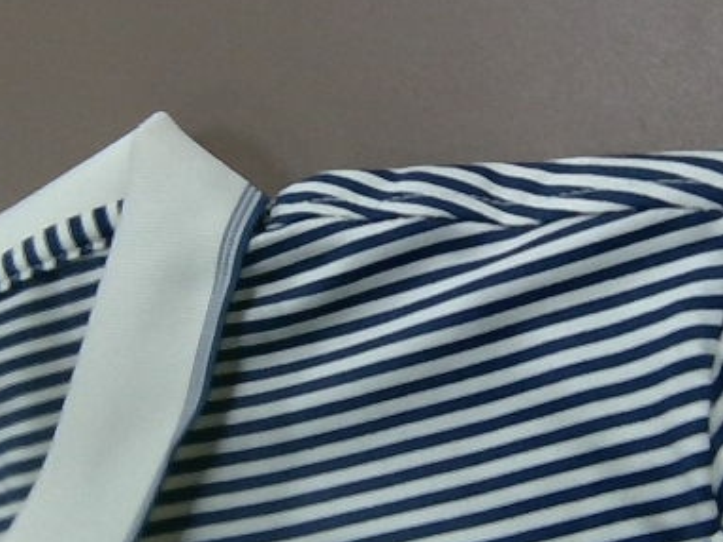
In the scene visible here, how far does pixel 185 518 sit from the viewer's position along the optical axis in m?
0.208

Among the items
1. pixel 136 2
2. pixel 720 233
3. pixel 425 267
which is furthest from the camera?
pixel 136 2

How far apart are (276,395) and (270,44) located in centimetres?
9.7

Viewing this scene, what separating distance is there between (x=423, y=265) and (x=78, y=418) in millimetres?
90

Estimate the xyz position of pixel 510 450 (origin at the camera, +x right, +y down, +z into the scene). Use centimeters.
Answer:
(3.2, 3.8, 18.5)

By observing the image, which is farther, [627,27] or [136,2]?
[136,2]

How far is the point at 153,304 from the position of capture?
8.38 inches

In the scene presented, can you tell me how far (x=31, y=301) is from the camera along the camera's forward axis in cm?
23.1

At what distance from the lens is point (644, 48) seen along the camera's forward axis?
0.201m

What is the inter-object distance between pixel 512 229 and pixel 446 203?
1.7 centimetres

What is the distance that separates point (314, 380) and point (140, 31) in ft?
0.396

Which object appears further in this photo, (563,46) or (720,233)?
(563,46)

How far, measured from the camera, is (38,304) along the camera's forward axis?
23.0cm

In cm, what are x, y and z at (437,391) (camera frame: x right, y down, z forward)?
(1.7, 2.7, 19.3)

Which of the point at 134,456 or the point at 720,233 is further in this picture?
the point at 134,456

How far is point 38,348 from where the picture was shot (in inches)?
9.00

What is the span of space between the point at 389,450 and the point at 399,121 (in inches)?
3.20

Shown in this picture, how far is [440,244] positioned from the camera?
0.652 ft

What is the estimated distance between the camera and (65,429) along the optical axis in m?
0.217

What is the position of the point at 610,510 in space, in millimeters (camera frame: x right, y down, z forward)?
(50, 48, 173)

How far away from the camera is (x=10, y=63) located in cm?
27.2

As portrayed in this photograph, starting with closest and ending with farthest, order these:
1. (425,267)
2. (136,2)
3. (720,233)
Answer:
(720,233) < (425,267) < (136,2)

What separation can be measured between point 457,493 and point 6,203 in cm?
15.6
